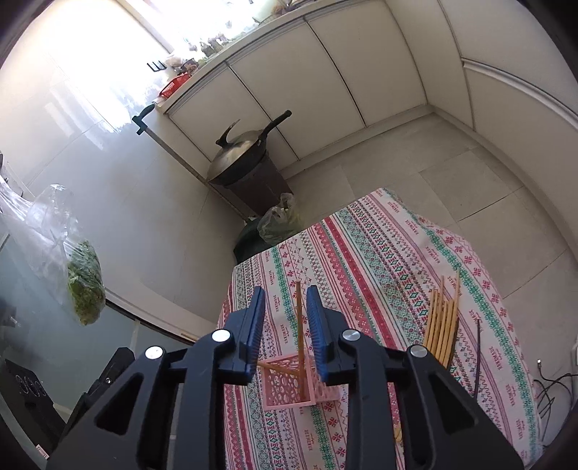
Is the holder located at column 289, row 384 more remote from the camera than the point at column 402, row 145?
no

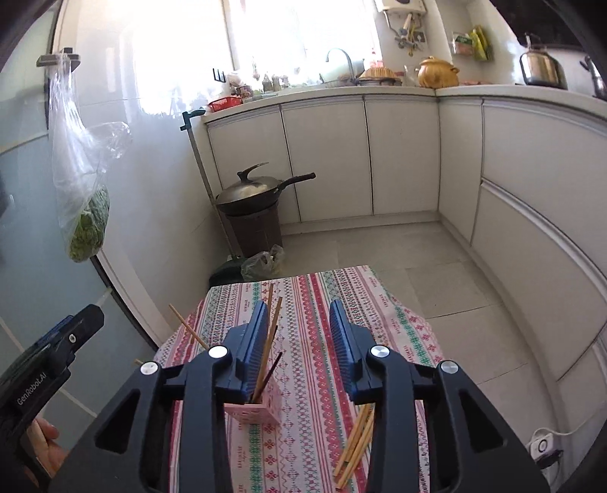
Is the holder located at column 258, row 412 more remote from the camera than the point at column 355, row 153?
no

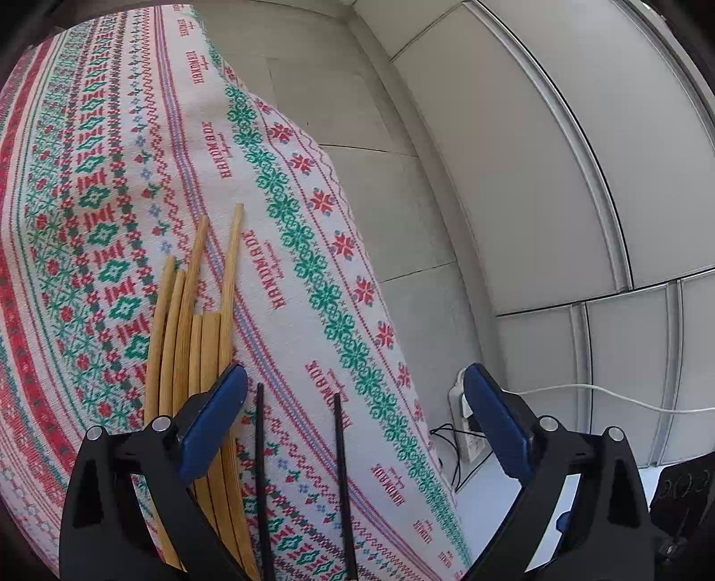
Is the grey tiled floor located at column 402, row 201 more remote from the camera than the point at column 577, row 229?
yes

